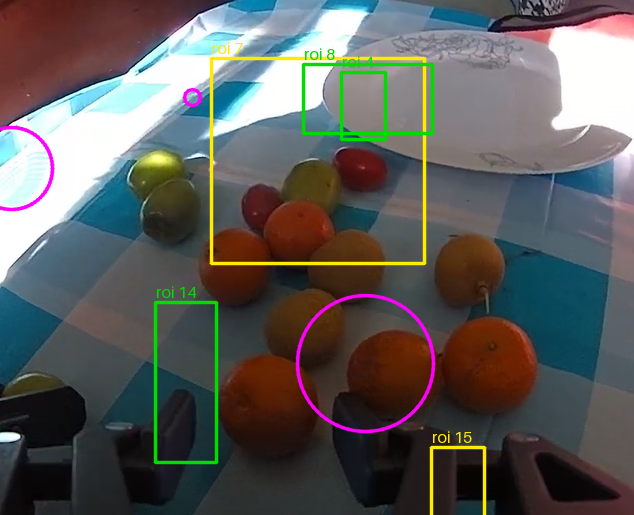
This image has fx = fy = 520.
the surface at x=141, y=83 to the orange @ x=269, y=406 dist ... 36.0 cm
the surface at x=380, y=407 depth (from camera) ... 16.2 cm
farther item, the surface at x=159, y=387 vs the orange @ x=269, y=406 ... The surface at x=159, y=387
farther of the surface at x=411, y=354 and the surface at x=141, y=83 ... The surface at x=141, y=83
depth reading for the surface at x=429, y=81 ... 34.2 cm
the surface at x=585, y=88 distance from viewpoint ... 31.4 cm
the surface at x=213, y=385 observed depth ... 19.6 cm
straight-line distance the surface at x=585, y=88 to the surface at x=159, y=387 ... 32.1 cm
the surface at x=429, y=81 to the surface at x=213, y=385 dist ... 25.3 cm
